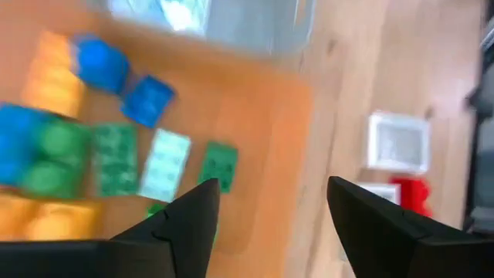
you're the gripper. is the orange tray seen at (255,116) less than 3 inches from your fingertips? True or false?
False.
